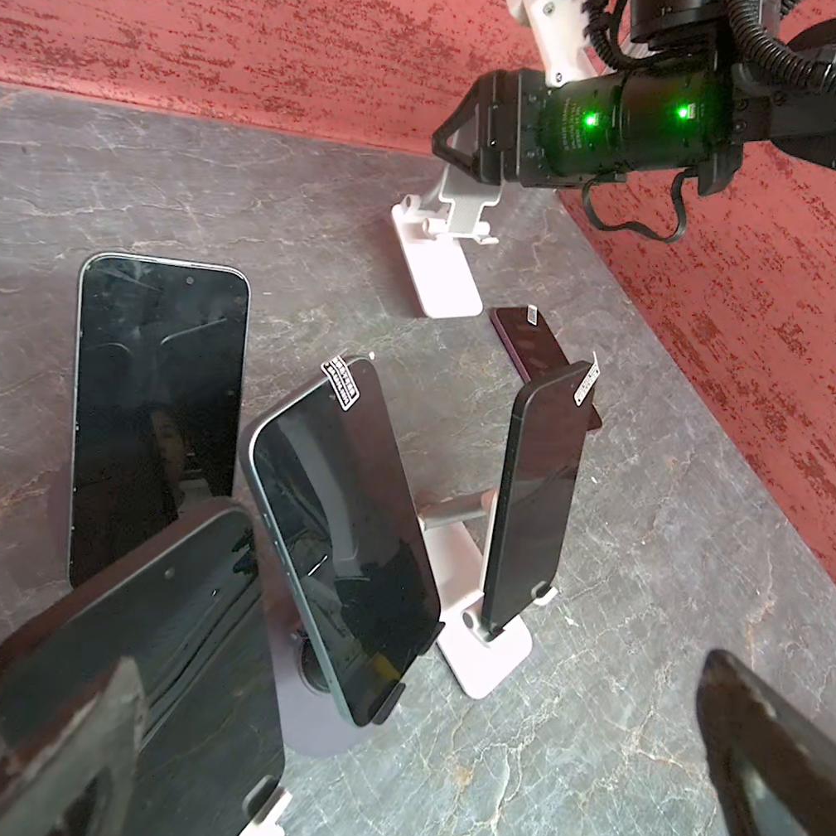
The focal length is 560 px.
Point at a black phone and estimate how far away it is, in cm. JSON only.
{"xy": [551, 417], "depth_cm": 29.2}
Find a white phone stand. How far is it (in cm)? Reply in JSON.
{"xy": [485, 662], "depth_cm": 36.1}
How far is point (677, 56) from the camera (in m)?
0.306
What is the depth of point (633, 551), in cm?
49.3
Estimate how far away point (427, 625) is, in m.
0.284
